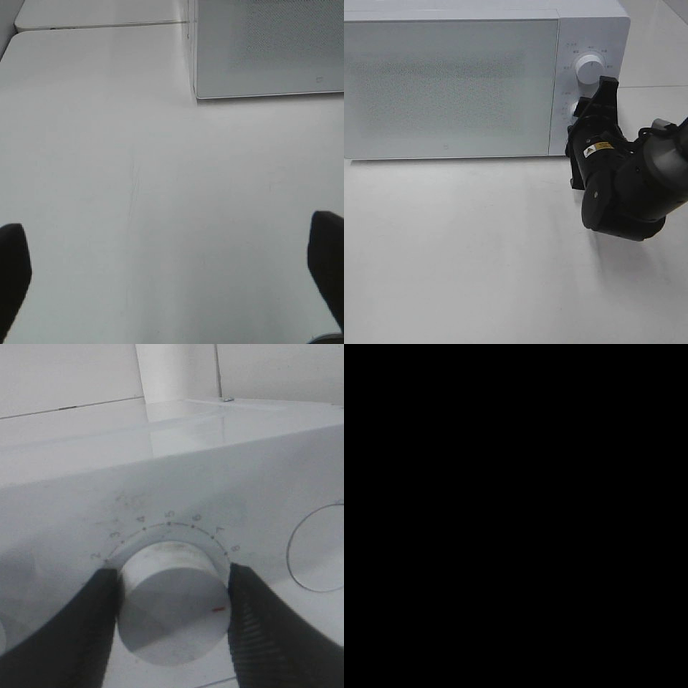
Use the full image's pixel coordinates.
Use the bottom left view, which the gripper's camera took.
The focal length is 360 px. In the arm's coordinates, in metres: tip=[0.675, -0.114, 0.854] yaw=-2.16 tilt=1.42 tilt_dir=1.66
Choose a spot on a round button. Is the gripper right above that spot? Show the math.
Round button: at (331, 548)
Going straight down, the gripper lands at: (172, 597)
Error right in the image ~ -0.009 m, ignoring height (the point only appears right of the landing spot because of the viewpoint)
Error up in the image ~ -0.006 m, ignoring height (the point only appears above the landing spot because of the viewpoint)
Image right, in the arm's axes = (cos(yaw), sin(yaw)) = (cos(-2.16), sin(-2.16)) = (-0.556, -0.831)
Image up, in the arm's axes = (-sin(yaw), cos(yaw)) = (0.831, -0.556)
Move = error right * image right + error up * image up = -0.009 * (-0.556, -0.831) + (-0.006) * (0.831, -0.556) = (0.000, 0.011) m
New position = tip + move = (0.675, -0.114) + (0.000, 0.011) = (0.675, -0.103) m
Distance to move = sqrt(0.000**2 + 0.011**2) = 0.011 m
Lined up (within 0.02 m)? 0.011 < 0.02, so yes
